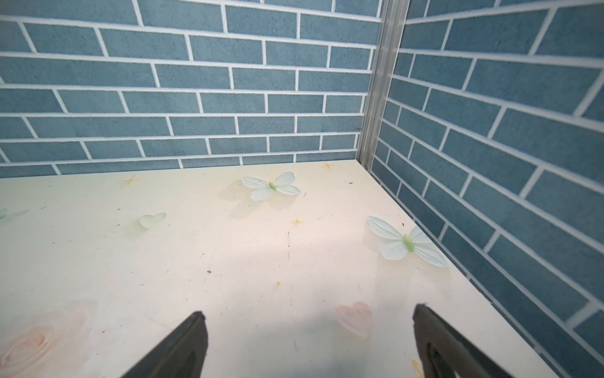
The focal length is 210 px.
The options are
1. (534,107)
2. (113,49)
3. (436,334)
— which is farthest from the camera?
(113,49)

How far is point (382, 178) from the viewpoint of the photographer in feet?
1.59

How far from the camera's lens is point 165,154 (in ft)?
1.46

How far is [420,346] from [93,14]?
1.760ft

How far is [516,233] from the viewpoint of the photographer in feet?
0.81

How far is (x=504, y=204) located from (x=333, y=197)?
228mm

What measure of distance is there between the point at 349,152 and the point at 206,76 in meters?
0.33

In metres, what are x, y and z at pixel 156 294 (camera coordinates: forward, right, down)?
(0.217, -0.151, 0.095)

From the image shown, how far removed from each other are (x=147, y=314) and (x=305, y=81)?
0.41 m

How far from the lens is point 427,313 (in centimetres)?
8.6

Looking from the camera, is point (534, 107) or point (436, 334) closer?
point (436, 334)

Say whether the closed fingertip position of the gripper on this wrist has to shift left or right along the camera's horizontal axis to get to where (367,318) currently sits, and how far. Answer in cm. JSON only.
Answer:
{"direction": "right", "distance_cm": 6.3}

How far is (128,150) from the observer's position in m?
0.43

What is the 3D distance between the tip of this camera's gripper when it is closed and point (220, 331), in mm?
140

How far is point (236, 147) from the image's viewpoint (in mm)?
465

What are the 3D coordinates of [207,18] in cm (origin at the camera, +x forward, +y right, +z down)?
(34.2, -15.5, -26.6)

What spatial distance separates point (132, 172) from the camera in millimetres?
404

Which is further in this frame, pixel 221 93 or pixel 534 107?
pixel 221 93

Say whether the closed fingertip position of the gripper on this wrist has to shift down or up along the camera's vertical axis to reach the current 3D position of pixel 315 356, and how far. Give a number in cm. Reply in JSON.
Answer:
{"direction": "down", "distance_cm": 7.9}

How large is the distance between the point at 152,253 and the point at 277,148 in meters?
0.30

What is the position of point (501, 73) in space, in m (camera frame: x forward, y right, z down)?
(0.249, 0.233, -0.133)

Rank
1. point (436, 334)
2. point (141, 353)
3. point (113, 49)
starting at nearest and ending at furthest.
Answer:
point (436, 334) < point (141, 353) < point (113, 49)

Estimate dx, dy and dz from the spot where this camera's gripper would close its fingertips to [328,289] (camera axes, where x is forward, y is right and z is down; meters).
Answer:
(0.139, 0.027, 0.047)

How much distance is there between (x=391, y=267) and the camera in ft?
0.87

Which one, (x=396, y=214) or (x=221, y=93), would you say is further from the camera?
(x=221, y=93)

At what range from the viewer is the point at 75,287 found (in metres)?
0.22

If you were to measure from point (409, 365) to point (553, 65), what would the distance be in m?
0.30
